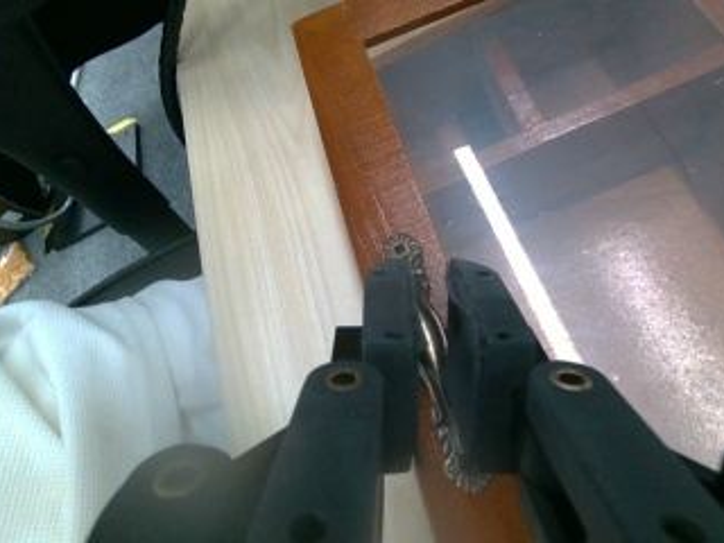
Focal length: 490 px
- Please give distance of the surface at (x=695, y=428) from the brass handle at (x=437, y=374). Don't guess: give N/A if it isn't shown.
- It's about 9.7 centimeters.
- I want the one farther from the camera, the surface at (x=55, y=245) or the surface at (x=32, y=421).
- Looks like the surface at (x=55, y=245).
